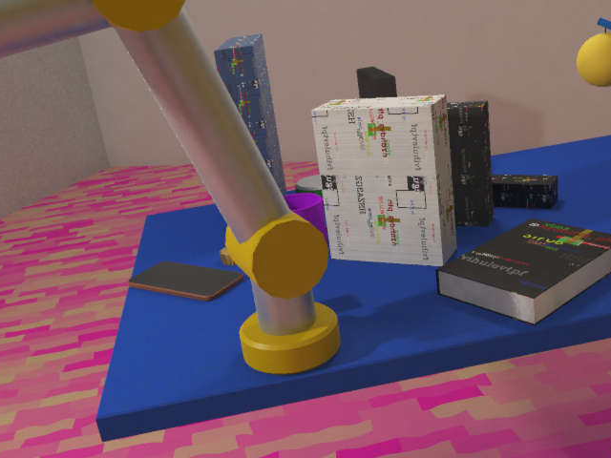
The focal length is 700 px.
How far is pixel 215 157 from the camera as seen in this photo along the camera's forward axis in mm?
638

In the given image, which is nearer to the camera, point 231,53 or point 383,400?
point 231,53

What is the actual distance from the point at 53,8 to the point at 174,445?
1.499 meters

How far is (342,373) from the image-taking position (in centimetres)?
71.1

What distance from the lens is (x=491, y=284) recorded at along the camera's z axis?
763mm

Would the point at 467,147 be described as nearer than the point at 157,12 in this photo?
No

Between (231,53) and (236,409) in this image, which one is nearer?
(236,409)

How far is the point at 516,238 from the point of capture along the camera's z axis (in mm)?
875

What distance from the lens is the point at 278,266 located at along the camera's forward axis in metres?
0.675

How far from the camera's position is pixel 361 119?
0.880 metres

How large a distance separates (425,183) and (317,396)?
1.010 ft

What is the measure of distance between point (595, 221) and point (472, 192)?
174 millimetres

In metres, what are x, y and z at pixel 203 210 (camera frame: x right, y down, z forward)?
(-0.185, -0.034, 1.279)

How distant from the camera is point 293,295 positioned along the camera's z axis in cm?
69.0

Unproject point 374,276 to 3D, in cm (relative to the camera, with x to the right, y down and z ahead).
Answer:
(9.0, 6.1, 90.7)

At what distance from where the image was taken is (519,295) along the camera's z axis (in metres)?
0.738

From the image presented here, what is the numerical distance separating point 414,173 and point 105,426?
1.515 feet
